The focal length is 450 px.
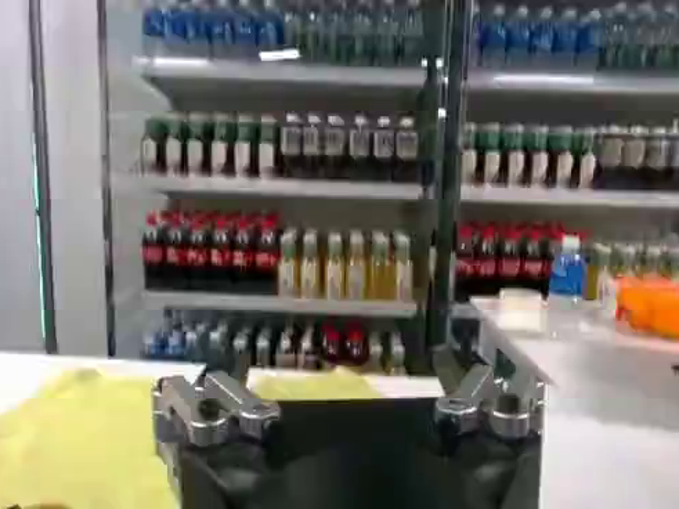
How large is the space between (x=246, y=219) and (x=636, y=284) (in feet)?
3.562

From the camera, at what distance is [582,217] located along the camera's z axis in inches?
66.22

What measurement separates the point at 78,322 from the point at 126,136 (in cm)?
109.0

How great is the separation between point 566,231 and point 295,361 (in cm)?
97.4

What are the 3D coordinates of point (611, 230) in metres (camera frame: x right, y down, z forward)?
(1.031, -0.091, 1.717)

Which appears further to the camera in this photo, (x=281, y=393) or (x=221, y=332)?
(x=221, y=332)

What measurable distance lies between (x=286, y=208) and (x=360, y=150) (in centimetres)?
44.2

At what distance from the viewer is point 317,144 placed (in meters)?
1.382

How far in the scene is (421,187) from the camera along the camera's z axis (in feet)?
4.549

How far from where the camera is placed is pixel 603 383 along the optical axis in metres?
0.708

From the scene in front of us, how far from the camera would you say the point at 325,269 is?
1.400m

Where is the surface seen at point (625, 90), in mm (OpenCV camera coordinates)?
(875, -500, 1390)

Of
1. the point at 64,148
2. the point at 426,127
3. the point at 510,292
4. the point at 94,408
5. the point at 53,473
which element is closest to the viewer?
the point at 53,473

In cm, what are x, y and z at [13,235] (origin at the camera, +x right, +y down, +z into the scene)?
(-148.1, -8.5, 199.7)

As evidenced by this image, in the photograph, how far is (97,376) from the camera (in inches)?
24.49

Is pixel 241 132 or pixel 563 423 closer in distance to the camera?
pixel 563 423

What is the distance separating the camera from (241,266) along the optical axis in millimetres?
1388

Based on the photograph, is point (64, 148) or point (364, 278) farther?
point (64, 148)

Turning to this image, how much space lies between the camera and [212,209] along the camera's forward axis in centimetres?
170.0

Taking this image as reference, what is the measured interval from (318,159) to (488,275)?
0.642 m

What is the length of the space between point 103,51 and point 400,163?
2.939 ft

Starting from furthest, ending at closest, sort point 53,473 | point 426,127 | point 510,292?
point 426,127 > point 510,292 > point 53,473

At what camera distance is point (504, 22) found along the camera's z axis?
4.511 feet
